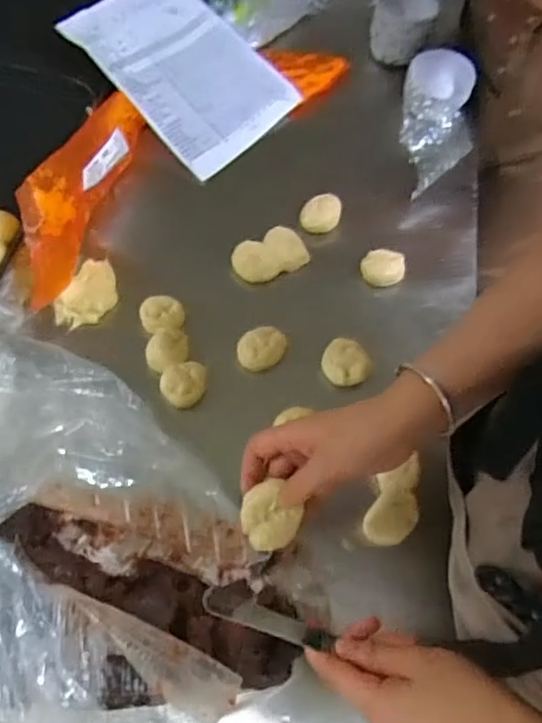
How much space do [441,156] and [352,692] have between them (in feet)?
2.119

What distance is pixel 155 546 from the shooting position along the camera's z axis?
585 millimetres

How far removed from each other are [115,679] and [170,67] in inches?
31.04

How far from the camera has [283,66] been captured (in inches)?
35.60

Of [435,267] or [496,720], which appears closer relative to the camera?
[496,720]

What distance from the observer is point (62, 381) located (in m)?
0.602

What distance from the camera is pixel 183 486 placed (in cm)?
59.7

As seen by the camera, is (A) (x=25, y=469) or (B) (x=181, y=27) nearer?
(A) (x=25, y=469)

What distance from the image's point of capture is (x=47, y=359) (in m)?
0.593

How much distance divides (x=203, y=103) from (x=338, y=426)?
593mm

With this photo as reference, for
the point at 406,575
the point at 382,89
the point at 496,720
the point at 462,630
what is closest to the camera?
the point at 496,720

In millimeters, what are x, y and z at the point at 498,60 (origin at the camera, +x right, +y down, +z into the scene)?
(310, -414, 821)

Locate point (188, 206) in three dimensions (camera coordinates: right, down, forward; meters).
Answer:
(-0.124, -0.225, 0.840)

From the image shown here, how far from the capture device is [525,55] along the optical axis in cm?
80.9

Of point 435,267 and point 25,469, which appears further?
point 435,267

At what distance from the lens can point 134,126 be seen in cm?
80.7

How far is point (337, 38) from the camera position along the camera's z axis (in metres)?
0.986

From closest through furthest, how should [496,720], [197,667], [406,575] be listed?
1. [496,720]
2. [197,667]
3. [406,575]

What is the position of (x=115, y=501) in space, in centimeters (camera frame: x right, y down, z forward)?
(-15.9, 14.2, 57.0)

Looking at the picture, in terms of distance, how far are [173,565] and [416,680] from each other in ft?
0.895

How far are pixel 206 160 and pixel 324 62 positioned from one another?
0.865 ft

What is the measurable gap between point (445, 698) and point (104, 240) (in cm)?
68.0

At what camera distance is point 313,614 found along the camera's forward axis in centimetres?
59.9
